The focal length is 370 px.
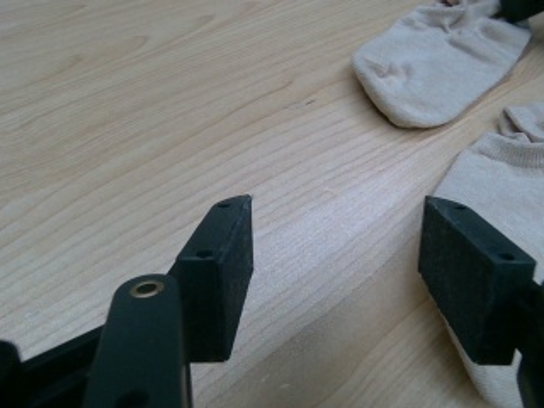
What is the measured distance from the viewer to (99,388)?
0.05 metres

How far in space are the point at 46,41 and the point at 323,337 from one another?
250 millimetres

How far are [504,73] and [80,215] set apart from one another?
251 millimetres

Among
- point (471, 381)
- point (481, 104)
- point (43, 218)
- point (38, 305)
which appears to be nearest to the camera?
point (471, 381)

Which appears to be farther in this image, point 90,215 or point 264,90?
point 264,90

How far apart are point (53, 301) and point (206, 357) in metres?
0.09

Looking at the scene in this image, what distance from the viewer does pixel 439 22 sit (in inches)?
9.96

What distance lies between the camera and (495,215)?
0.524ft

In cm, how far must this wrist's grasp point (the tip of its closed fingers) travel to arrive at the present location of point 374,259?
4.8

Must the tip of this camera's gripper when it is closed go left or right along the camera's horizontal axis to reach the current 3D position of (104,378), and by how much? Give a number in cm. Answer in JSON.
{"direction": "left", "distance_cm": 4.1}

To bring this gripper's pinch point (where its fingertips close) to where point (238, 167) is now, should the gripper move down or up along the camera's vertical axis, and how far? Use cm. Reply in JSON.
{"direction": "up", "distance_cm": 2.5}

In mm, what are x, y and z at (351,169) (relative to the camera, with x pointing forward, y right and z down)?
(181, 39, -17)

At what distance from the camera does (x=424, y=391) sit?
0.398ft

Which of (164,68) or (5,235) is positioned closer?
(5,235)

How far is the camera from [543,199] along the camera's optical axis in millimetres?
160

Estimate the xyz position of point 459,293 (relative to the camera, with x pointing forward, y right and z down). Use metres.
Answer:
(0.079, 0.042, 0.020)

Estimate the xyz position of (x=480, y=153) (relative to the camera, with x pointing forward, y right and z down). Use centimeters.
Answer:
(18.0, 10.7, -2.6)

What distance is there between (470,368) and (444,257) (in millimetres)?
59

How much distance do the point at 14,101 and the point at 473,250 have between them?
0.779ft

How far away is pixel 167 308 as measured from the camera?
64 mm

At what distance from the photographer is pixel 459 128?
19.8 centimetres

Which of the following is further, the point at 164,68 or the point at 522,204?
the point at 164,68

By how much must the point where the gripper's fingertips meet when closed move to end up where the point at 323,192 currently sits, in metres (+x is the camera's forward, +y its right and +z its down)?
(0.060, 0.006, -0.013)

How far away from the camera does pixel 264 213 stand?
0.544 feet

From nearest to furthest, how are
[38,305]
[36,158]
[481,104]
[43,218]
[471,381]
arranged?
[471,381]
[38,305]
[43,218]
[36,158]
[481,104]

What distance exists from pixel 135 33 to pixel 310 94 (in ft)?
0.43

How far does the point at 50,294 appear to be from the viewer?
145mm
